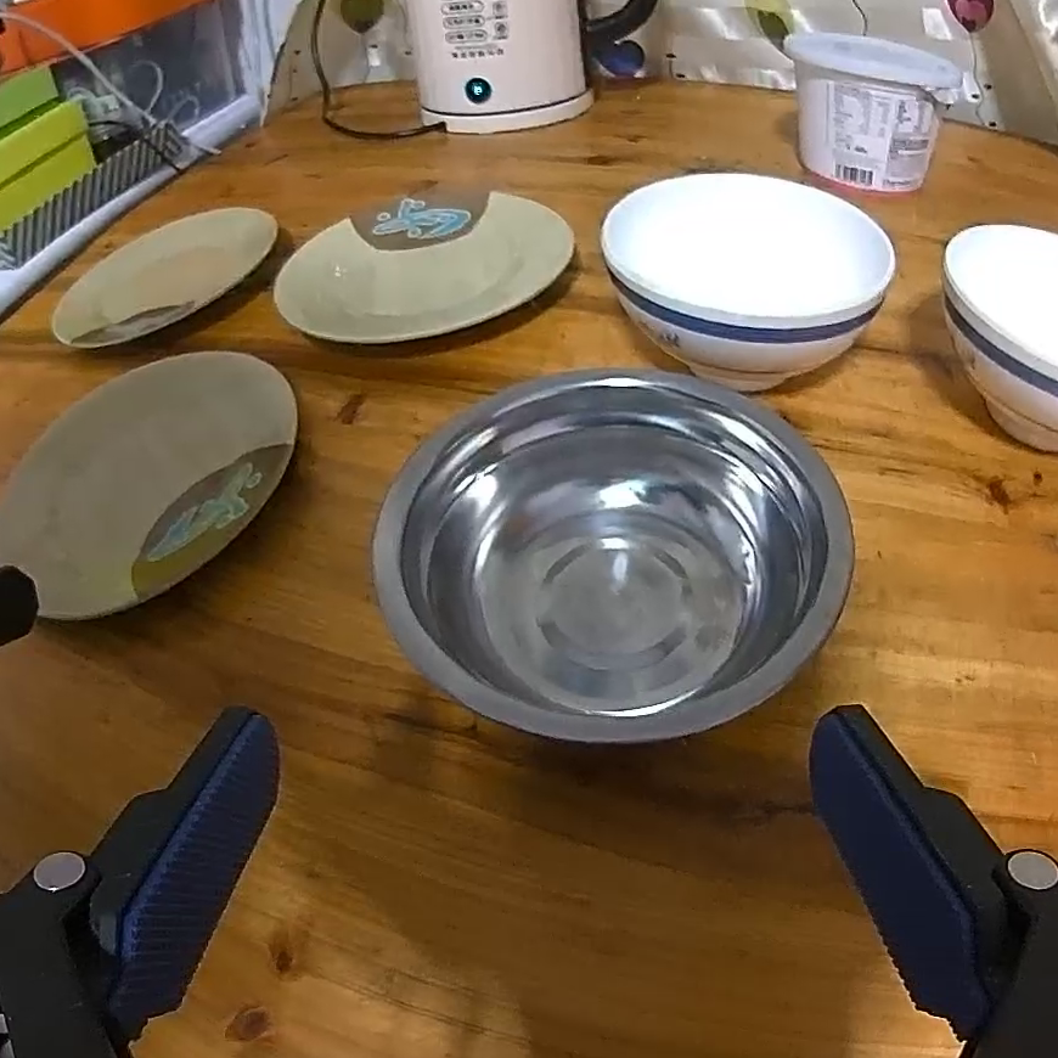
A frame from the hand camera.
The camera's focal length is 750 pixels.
Would a gripper starting at the right edge of the image have more or less risk of hitting the smaller white bowl at [753, 279] than one at the left edge?
=> more
If the smaller white bowl at [753, 279] were pushed to the left in the image, would it end up nearer the photo's centre?
=> yes
